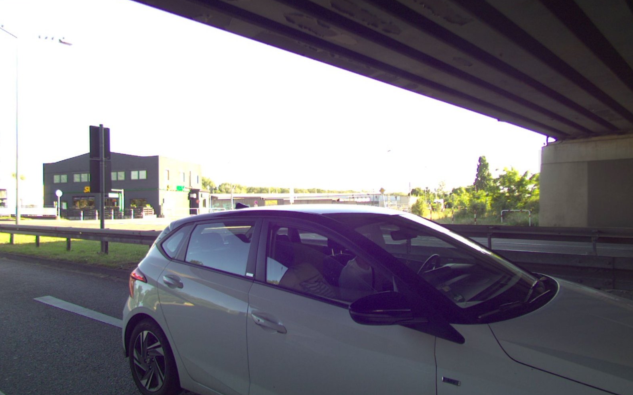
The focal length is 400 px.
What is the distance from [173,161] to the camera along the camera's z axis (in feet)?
163

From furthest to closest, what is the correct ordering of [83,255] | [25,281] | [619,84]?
[619,84] > [83,255] > [25,281]

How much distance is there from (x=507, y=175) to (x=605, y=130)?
103 feet

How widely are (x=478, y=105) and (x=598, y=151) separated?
33.8 feet

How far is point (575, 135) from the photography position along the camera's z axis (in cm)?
2230

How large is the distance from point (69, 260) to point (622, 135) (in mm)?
24403

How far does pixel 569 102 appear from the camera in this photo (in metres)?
17.2

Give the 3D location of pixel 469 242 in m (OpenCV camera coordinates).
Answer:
(1.01, 0.29, 2.75)

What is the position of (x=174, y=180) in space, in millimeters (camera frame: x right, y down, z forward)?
(-18379, -2131, 49797)

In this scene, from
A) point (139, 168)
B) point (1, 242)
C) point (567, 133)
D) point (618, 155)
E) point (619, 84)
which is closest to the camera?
point (619, 84)

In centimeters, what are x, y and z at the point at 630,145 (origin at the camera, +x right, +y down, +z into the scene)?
(1506, -242, 2050)

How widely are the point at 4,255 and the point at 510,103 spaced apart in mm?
17362

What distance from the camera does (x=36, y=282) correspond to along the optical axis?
7471 mm

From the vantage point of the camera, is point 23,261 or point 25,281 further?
point 23,261

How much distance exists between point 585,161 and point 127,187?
45.0 meters

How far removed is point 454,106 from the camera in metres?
15.1

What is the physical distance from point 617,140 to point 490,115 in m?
8.62

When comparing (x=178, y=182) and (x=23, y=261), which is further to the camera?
(x=178, y=182)

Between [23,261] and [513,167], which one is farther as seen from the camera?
[513,167]

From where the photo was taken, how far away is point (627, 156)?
20.6 meters

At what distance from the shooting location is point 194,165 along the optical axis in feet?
180

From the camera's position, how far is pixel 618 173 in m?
20.7

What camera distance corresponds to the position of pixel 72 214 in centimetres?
4917
